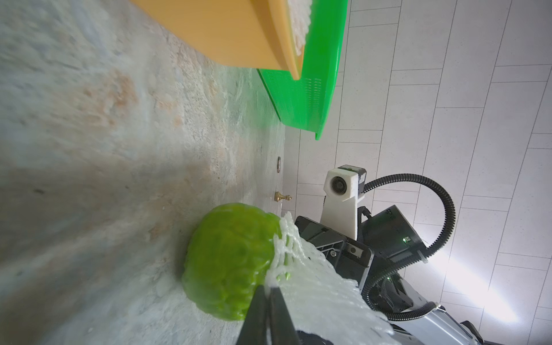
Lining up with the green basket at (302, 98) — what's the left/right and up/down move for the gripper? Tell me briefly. 0.049 meters right and 0.062 meters up in the gripper frame.
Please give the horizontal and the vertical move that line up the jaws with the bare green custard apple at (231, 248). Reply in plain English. 0.021 meters left and 0.007 meters up to line up with the bare green custard apple at (231, 248).
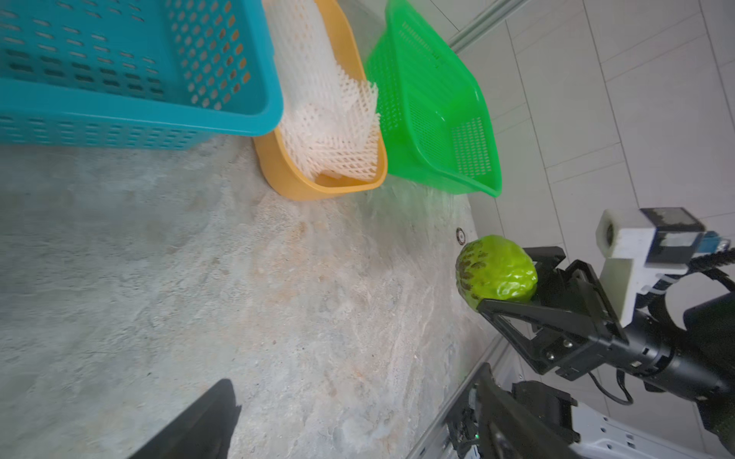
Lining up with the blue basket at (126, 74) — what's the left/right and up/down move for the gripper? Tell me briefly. 0.191 meters left and 0.108 meters up in the gripper frame.
